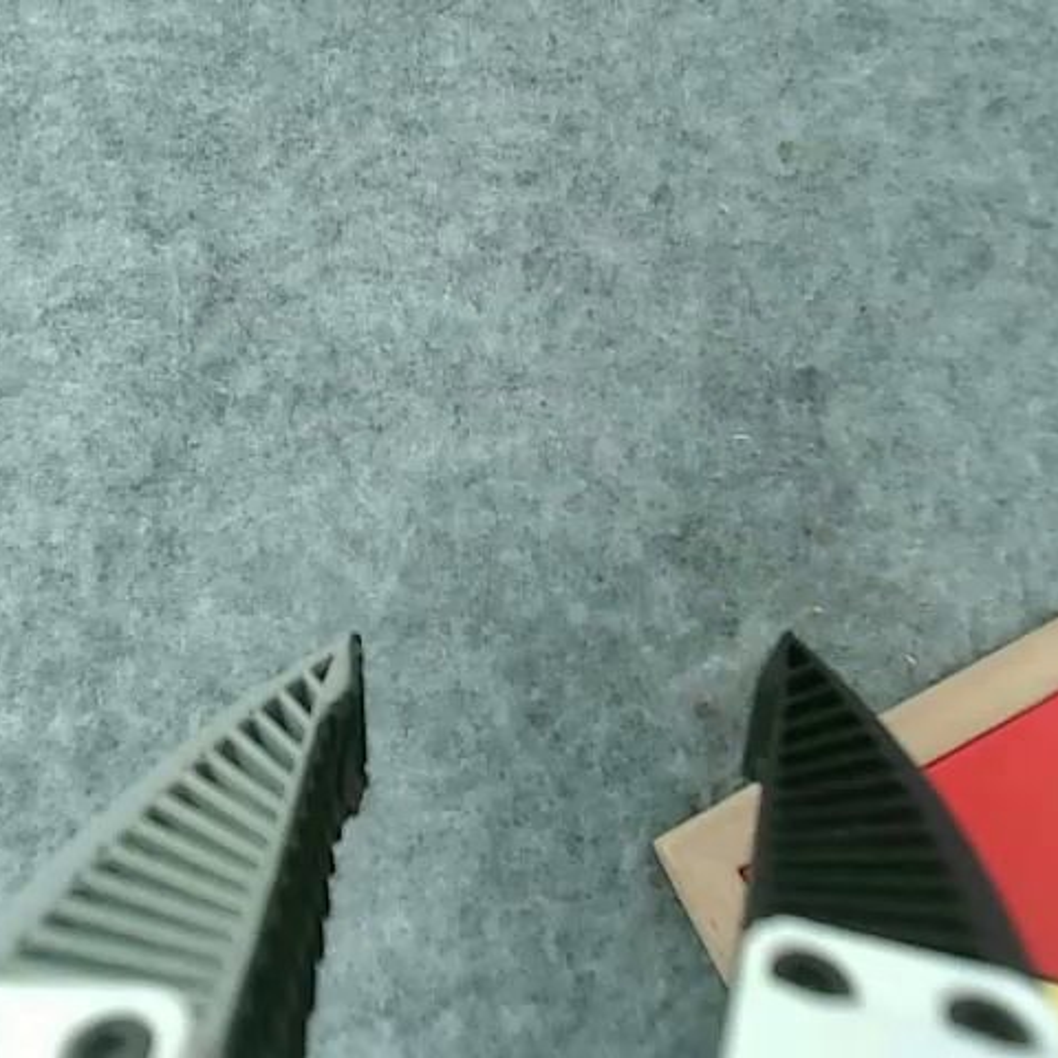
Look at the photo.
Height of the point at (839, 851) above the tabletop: 91 millimeters
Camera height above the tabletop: 186 millimeters
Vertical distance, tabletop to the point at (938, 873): 94 millimeters
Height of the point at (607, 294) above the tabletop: 0 millimeters
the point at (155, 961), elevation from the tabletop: 104 millimeters
